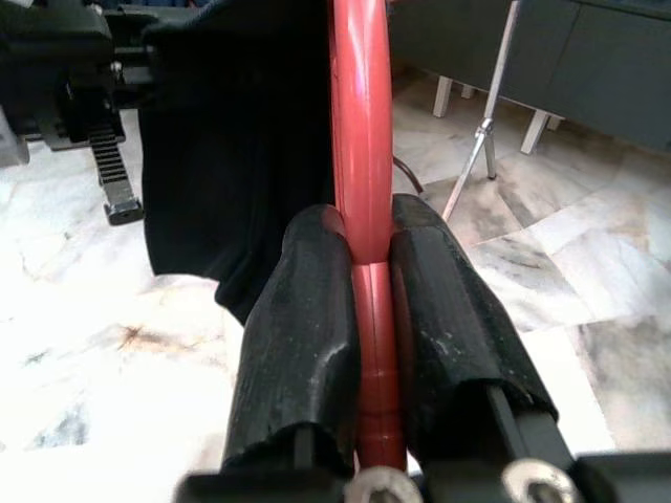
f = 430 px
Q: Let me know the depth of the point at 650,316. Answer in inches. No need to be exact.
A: 41 inches
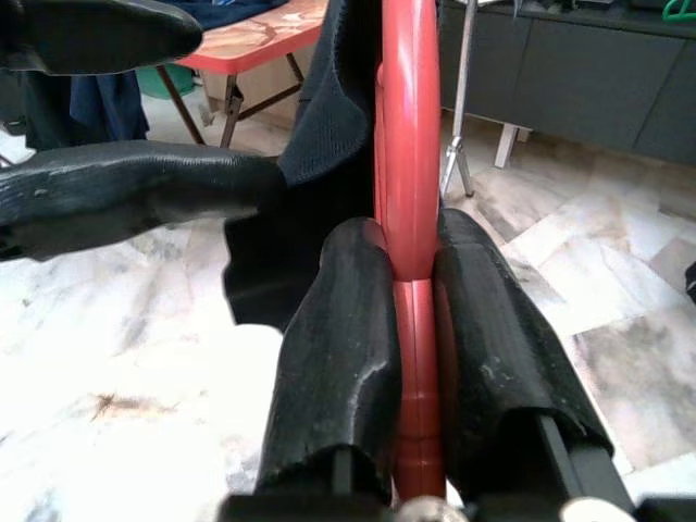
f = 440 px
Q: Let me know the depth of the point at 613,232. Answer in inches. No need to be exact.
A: 52 inches
